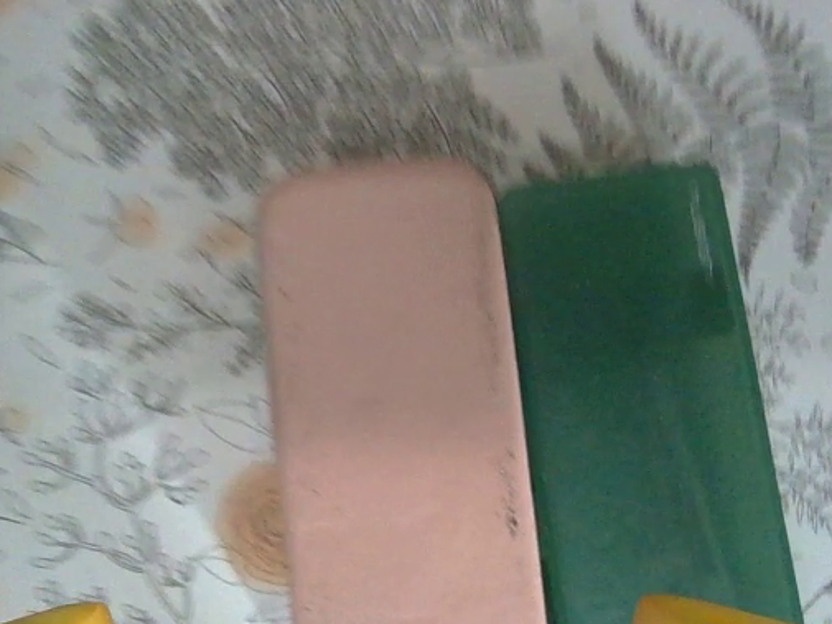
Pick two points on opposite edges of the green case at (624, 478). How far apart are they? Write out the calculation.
Real size ~ 6.9 cm
Edges: (535, 491), (770, 459)
Size in pixels = sqrt((770 - 535)**2 + (491 - 459)**2) = 237 px
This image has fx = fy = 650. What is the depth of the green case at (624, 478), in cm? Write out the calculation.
Distance = focal length * real size / size in pixels = 650 * 6.9 / 237 = 18.9 cm
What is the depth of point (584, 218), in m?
0.185
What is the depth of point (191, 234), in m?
0.203
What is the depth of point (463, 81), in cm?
21.1
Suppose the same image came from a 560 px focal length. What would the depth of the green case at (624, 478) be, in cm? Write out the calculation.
Distance = focal length * real size / size in pixels = 560 * 6.9 / 237 = 16.3 cm
